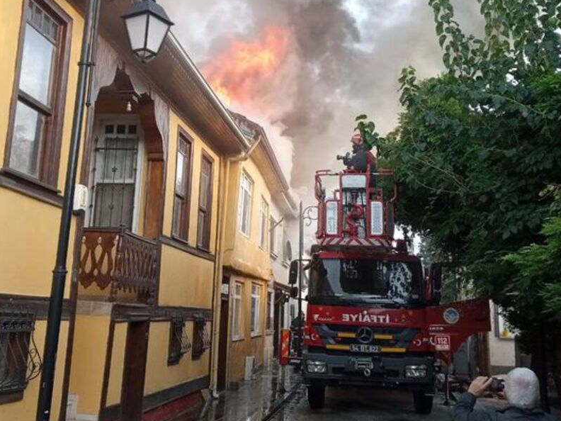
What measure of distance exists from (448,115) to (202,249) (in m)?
6.00

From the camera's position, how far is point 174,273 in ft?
35.8

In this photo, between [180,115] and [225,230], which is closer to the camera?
[180,115]

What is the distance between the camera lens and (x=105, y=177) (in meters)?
10.5

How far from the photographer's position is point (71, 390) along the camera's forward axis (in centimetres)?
797

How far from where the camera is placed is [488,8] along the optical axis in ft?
18.4

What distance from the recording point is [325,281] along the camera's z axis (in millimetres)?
11560

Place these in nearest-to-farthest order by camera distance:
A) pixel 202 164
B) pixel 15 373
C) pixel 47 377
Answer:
pixel 47 377 < pixel 15 373 < pixel 202 164

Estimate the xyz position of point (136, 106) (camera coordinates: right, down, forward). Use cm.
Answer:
(-247, -177, 993)

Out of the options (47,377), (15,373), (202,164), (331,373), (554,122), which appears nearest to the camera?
(47,377)

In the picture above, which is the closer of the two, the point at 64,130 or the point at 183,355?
the point at 64,130

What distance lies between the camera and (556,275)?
6771mm

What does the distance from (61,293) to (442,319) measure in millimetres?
8428

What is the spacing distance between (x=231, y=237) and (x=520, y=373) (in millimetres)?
11513

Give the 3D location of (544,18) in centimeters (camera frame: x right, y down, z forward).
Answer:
(238, -174, 535)

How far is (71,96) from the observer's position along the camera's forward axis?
7.11 meters

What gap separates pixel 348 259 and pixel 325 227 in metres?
0.80

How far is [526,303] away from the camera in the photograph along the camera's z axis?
7.76 meters

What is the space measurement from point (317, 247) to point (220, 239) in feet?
9.23

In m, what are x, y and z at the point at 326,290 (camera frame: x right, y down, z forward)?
(0.91, 1.56, 11.48)

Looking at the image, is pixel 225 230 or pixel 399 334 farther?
pixel 225 230

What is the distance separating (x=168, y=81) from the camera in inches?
394

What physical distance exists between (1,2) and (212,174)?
8072 mm
